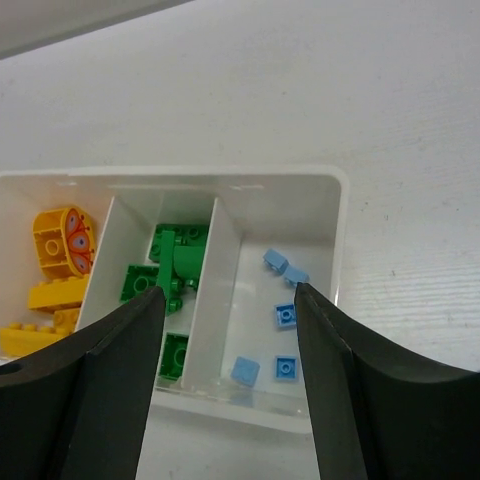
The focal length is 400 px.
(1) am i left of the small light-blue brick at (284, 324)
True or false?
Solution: true
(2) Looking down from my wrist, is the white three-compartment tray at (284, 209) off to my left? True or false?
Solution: false
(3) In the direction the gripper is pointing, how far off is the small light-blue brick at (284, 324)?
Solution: 2.3 inches or so.
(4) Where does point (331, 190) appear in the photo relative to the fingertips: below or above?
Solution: In the photo, point (331, 190) is above the fingertips.
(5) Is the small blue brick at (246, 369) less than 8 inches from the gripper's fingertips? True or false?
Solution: true
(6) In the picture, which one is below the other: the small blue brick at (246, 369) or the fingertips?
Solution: The small blue brick at (246, 369) appears below the fingertips in the picture.
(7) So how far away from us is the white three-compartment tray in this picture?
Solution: Depth: 10.8 inches.
